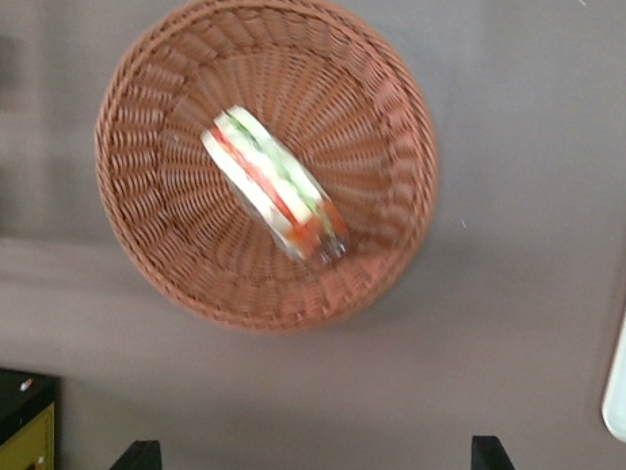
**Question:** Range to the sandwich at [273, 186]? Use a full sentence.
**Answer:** Measured from the camera, the sandwich at [273, 186] is 41.4 cm away.

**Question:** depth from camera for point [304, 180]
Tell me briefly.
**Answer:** The distance between the lens and point [304, 180] is 40.7 cm.

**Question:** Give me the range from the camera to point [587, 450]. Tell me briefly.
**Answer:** By my estimate, point [587, 450] is 52.8 cm from the camera.

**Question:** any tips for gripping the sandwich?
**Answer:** grip it gently, it squashes easily

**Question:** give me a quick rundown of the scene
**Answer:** A round reddish-brown wicker basket sits on a plain grey surface with a wrapped sandwich inside it. Part of a black and yellow object shows at the lower left, and a pale rounded object is cut off at the right edge. Two dark gripper tips poke in at the bottom.

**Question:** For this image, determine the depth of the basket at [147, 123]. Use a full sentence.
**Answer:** From where the picture was taken, the basket at [147, 123] is about 49.2 cm away.

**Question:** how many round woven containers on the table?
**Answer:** just one

